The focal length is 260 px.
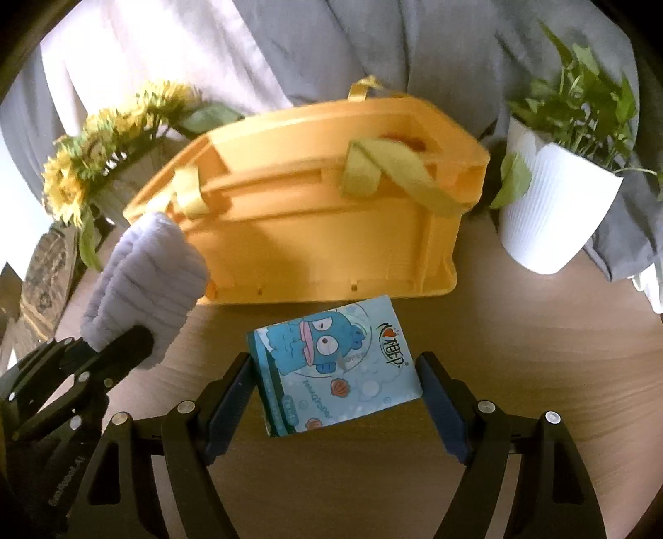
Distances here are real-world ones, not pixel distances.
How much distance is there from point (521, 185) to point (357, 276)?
0.537 feet

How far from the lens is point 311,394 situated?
0.095m

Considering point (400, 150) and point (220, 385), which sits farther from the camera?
point (400, 150)

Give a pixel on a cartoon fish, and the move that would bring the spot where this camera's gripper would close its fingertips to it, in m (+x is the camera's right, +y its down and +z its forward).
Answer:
[331, 365], offset (-0.003, -0.004, -0.030)

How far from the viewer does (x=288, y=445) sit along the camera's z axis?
6.63 inches

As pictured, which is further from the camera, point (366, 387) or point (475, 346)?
point (475, 346)

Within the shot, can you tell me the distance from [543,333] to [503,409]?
0.090 m

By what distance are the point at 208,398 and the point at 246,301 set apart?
0.178 meters

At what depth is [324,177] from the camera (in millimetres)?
140

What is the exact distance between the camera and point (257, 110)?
0.298 meters

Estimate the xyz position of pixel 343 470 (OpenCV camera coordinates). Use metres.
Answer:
(0.006, 0.136, 0.152)

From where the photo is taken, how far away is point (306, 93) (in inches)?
12.42

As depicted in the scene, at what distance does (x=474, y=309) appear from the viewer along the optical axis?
8.50 inches

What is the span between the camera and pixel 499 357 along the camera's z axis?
0.604 feet

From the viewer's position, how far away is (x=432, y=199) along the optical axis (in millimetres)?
134

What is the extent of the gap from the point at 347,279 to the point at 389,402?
0.151 m

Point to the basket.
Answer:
[323,232]

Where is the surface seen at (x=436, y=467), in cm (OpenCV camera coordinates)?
(7.4, 13.4, 14.2)

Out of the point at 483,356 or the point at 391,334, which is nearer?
the point at 391,334
